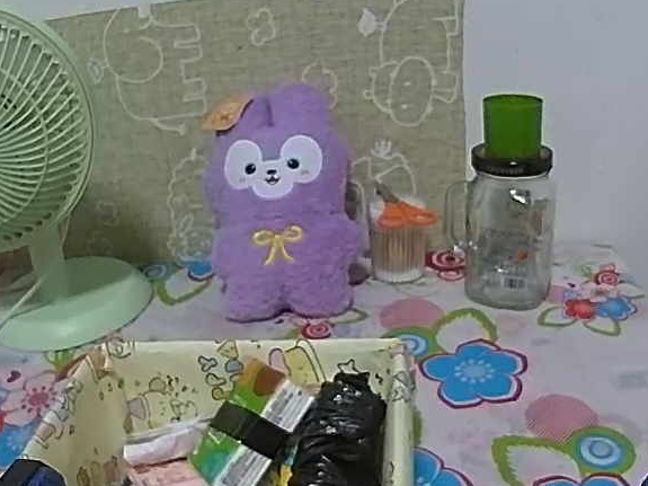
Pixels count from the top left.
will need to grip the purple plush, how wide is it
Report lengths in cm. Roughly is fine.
12 cm
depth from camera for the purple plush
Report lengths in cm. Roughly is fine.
61 cm
